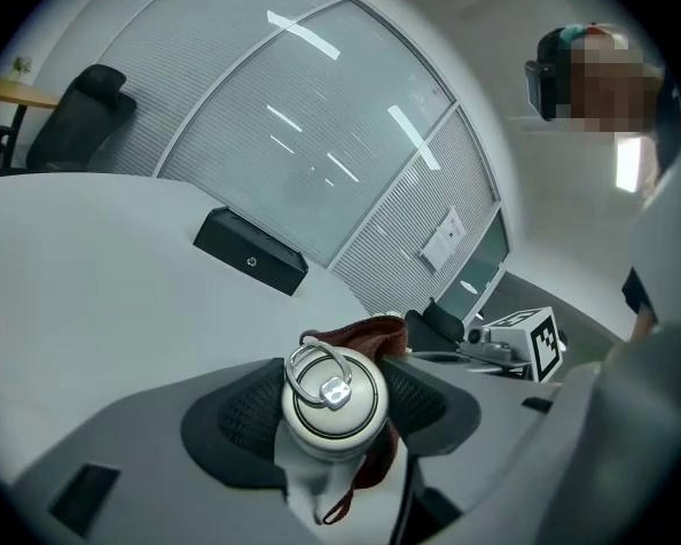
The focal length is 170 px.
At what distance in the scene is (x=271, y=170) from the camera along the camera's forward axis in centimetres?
76.1

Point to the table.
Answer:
(140, 283)

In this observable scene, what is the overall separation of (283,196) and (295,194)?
6.1cm

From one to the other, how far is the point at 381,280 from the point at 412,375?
1.211 meters

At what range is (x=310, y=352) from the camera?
8.1 cm

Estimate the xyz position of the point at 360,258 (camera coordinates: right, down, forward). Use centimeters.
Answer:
(13.1, -9.0, 112.2)

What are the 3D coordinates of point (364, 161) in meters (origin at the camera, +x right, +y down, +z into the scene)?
(0.138, -0.637, 0.890)

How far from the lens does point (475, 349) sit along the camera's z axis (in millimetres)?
156

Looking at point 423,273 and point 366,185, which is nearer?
point 366,185

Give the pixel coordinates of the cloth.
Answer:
(364, 335)

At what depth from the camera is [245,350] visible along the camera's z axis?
187 mm

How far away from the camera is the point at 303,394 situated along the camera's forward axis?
66 mm

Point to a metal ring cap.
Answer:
[334, 398]

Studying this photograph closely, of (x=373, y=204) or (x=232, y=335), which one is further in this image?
(x=373, y=204)

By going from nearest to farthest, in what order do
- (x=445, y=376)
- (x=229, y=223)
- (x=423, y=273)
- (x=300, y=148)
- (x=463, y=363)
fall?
(x=445, y=376)
(x=463, y=363)
(x=229, y=223)
(x=300, y=148)
(x=423, y=273)

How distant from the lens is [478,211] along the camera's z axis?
1354mm

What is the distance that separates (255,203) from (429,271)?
1375mm

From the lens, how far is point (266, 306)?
0.298 m

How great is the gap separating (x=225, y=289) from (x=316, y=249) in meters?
0.775

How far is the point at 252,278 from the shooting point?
34.7 cm
